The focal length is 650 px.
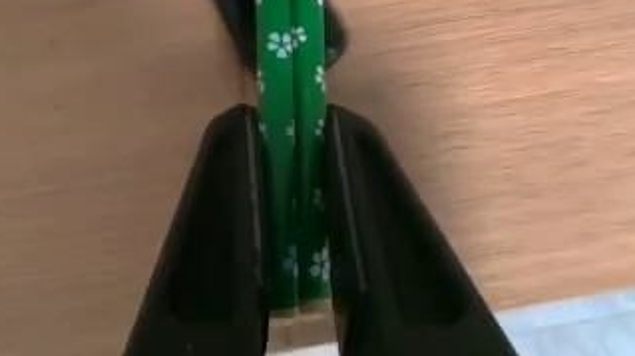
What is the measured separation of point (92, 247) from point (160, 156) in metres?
0.025

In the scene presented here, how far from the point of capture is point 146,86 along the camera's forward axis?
0.471 ft

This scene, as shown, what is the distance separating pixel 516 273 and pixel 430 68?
4.9 cm

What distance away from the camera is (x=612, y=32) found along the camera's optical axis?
15.0cm

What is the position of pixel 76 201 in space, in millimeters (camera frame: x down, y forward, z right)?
(5, 140, -54)

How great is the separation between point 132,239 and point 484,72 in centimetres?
8.7

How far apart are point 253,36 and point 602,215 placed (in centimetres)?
8.6

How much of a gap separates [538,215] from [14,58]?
12.3 centimetres

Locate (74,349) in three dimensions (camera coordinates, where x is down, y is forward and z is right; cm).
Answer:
(3.7, 13.8, -5.3)

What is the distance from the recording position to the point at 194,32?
14.6cm

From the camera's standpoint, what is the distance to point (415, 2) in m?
0.148

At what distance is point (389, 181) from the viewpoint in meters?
0.106

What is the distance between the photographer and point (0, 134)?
13.8 cm

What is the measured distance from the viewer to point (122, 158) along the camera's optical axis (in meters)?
0.141

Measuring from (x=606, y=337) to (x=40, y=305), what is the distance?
94.1 centimetres

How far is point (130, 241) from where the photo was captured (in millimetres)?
141

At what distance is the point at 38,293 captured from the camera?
0.452 ft

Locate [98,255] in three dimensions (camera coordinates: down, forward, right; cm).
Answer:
(1.7, 14.0, -4.8)
